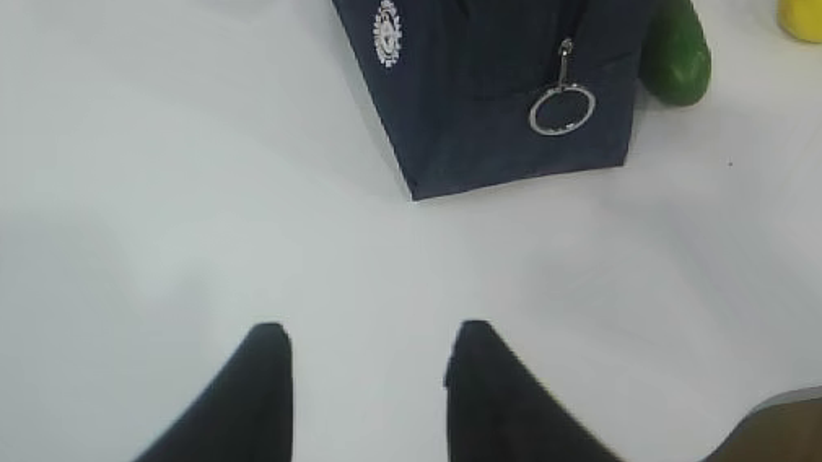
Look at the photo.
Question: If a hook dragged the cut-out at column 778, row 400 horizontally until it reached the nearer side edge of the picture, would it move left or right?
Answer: right

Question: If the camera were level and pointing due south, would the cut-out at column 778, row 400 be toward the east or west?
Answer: west

